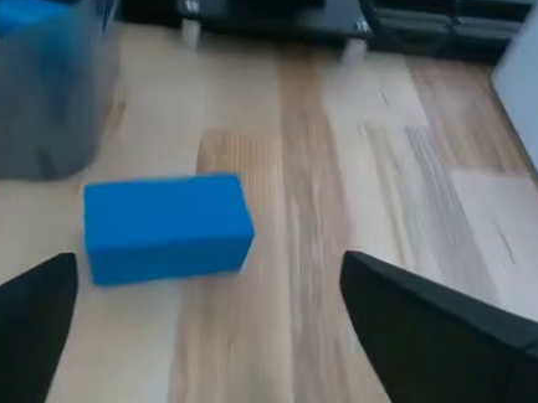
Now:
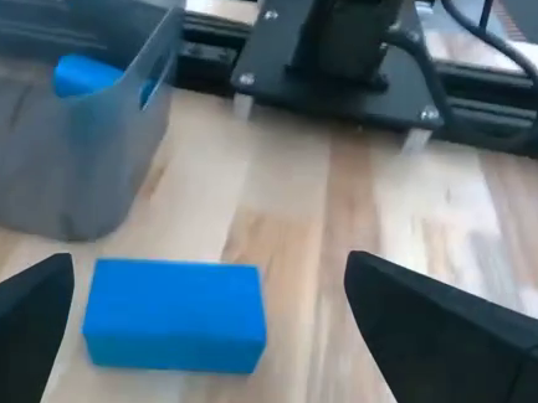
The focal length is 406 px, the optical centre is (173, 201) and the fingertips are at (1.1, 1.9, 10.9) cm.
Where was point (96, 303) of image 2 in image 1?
[93, 225]
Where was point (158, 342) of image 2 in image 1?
[161, 251]
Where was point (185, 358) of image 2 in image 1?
[183, 264]
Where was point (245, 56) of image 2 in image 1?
out of view
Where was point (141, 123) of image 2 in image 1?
[102, 55]
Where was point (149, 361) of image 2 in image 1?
[148, 272]
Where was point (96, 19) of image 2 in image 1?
out of view
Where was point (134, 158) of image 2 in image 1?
[101, 90]
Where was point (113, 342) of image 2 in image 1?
[115, 259]
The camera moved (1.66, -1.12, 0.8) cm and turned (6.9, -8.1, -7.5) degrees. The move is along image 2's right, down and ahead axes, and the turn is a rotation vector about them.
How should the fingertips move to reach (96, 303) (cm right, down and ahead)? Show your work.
In image 1: (93, 225)
Lens distortion: small
With the camera's turn undone = (93, 225) rotated by (-6.9, 8.1, 7.5) degrees = (145, 267)
Parallax in x = 145 - 96 = 49 px
Pixels from centre = 145 - 173 = -28 px
Depth = (focal length × move right - pixels from centre × move ahead) / parallax = (406 × 1.66 - (-28) × 0.8) / 49 = (673.96 - (-22.4)) / 49 = 696.36 / 49 = 14.2 cm
Right of the camera = (x - centre x) × depth / focal length = (96 - 173) × 14.2 / 406 = -2.7 cm
Down from the camera = (y - centre y) × depth / focal length = (303 - 201) × 14.2 / 406 = 3.6 cm
From the fingertips = (right, down, depth) - fingertips = (-2.7, 3.6, 14.2) - (1.1, 1.9, 10.9) = (-3.8, 1.7, 3.3) cm
Between the fingers? no
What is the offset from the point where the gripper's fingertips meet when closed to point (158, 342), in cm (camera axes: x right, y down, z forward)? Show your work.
In image 1: (161, 251)
Lens distortion: small
With the camera's turn undone = (161, 251) rotated by (-6.9, 8.1, 7.5) degrees = (209, 304)
Parallax in x = 209 - 158 = 51 px
Pixels from centre = 209 - 173 = 36 px
Depth = (focal length × move right - pixels from centre × move ahead) / parallax = (406 × 1.66 - 36 × 0.8) / 51 = (673.96 - 28.8) / 51 = 645.16 / 51 = 12.7 cm
Right of the camera = (x - centre x) × depth / focal length = (158 - 173) × 12.7 / 406 = -0.5 cm
Down from the camera = (y - centre y) × depth / focal length = (342 - 201) × 12.7 / 406 = 4.4 cm
From the fingertips = (right, down, depth) - fingertips = (-0.5, 4.4, 12.7) - (1.1, 1.9, 10.9) = (-1.6, 2.5, 1.8) cm
Between the fingers? no
